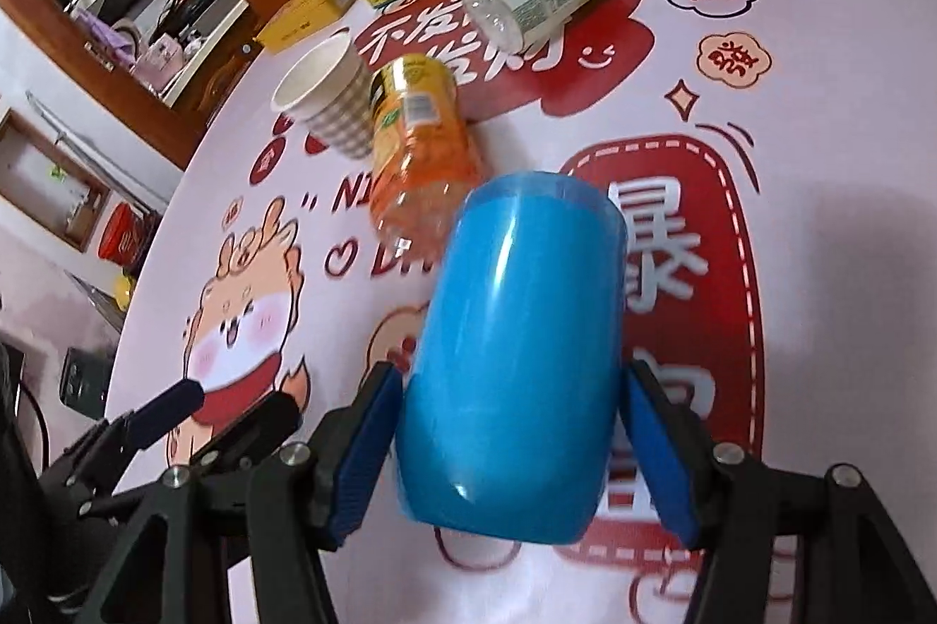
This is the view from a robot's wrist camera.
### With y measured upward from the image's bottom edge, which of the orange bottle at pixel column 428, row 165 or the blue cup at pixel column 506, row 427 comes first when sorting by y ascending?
the blue cup

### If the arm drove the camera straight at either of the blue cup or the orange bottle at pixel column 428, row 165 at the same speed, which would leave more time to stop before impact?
the orange bottle

